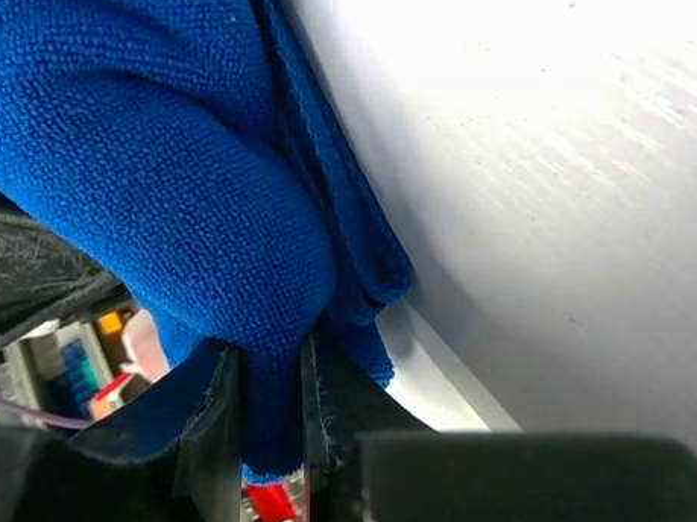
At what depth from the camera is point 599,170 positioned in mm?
64

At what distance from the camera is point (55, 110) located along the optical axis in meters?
0.10

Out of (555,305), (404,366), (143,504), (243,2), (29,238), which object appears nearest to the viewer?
(143,504)

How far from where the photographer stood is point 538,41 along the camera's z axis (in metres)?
0.06

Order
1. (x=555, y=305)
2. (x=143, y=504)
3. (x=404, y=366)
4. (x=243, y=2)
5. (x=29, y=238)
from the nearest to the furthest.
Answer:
(x=143, y=504) → (x=555, y=305) → (x=243, y=2) → (x=29, y=238) → (x=404, y=366)

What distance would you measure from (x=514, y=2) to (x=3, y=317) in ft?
0.47

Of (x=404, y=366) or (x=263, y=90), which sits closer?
(x=263, y=90)

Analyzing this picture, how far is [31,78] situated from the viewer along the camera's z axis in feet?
0.31

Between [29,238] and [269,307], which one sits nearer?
[269,307]

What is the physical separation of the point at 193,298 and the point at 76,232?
24 millimetres

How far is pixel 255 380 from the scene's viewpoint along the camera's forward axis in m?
0.12

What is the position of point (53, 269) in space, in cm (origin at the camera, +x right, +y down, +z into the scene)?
(-7.2, 0.2, 14.1)

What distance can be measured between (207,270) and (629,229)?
2.75 inches

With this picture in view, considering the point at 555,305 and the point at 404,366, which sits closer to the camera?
the point at 555,305

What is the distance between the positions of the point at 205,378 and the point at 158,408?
15mm

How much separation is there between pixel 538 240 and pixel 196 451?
0.169 ft

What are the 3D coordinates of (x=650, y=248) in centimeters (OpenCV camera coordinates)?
(3.1, -0.1, 6.4)

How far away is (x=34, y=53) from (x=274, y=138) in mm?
48

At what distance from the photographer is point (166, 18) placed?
0.10 meters

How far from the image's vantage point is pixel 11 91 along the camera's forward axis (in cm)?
9.5

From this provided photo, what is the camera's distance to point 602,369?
0.273ft

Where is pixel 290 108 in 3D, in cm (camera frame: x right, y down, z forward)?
(-1.2, -3.0, 11.8)

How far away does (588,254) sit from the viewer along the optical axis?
0.07m
